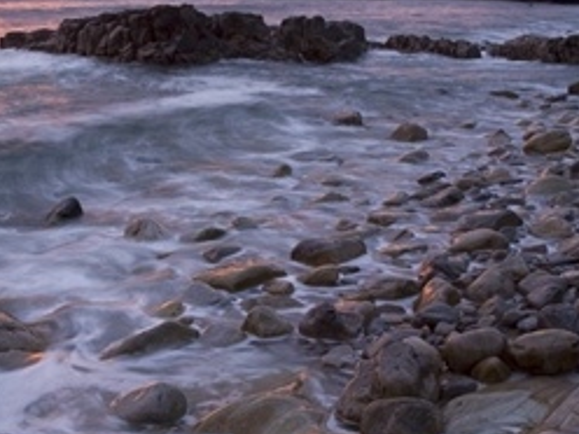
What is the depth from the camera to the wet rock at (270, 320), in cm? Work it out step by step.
Edges: (240, 326), (293, 326)
Actual size across the view ~ 34.0 cm
Size in pixels = 293 - 240 = 53 px
Focal length ~ 1060 px
Depth = focal length * actual size / size in pixels = 1060 * 34.0 / 53 = 680.0 cm
